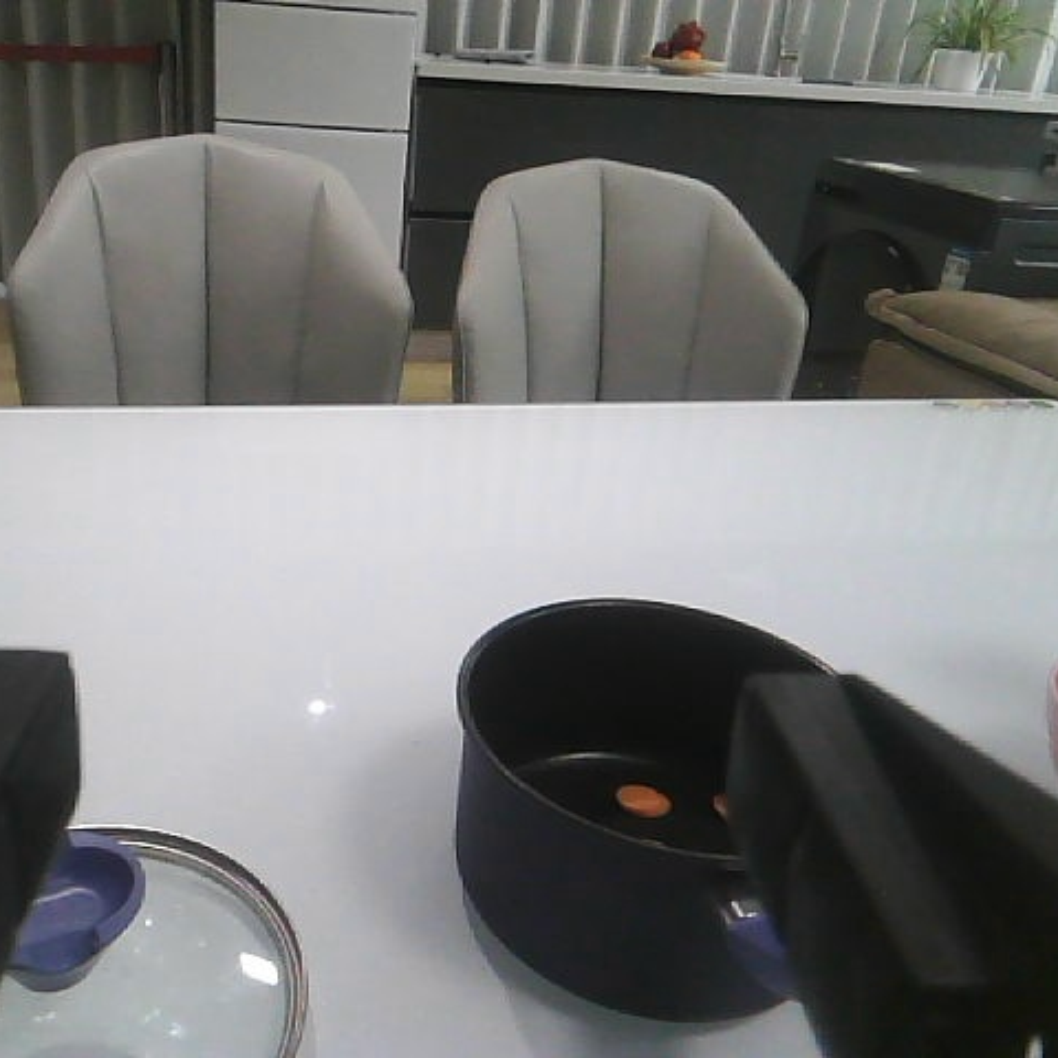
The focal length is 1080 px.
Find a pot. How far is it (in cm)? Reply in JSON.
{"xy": [594, 695], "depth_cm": 51.9}
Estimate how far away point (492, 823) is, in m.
0.407
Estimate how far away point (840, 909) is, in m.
0.082
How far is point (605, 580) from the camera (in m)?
0.710
